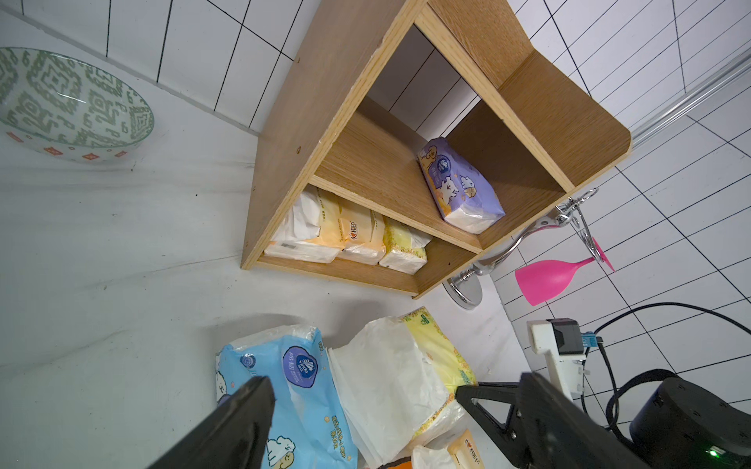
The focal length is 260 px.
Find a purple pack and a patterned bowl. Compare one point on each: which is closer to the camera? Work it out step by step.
Purple pack: at (465, 197), depth: about 36.9 cm
Patterned bowl: at (90, 113), depth: about 29.4 cm
Depths: 29.4 < 36.9
Answer: patterned bowl
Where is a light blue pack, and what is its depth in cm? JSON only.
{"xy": [282, 354], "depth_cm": 27.5}
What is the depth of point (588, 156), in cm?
34.6
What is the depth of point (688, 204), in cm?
59.8
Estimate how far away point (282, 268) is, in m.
0.35
